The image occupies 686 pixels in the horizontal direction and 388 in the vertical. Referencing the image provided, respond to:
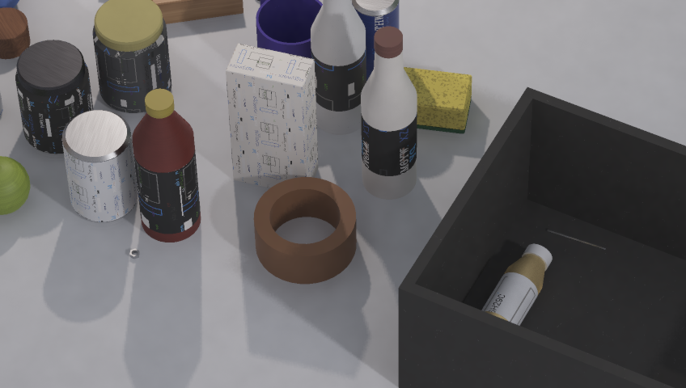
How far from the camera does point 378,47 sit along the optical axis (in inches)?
117.27

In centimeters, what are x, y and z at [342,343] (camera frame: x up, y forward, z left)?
(-15.8, 301.8, 0.0)

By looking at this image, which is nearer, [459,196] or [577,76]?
[459,196]

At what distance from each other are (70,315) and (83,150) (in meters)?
0.176

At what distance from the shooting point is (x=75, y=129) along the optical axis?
306.8cm

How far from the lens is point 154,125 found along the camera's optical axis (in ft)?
9.799

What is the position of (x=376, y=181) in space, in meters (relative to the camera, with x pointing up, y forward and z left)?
(0.014, 3.123, -0.037)

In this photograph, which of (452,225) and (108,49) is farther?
(108,49)

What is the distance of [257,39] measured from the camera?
319.2cm

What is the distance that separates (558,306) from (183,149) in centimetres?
43.1

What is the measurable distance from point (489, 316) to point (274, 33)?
56.2cm

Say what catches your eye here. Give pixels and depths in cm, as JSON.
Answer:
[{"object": "sponge", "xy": [441, 99], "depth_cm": 317.9}]

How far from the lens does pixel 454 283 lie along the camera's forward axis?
9.795ft

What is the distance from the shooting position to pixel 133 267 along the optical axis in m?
3.087

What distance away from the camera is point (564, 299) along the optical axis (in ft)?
9.996

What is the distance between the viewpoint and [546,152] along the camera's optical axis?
10.039 ft

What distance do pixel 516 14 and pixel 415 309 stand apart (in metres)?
0.571
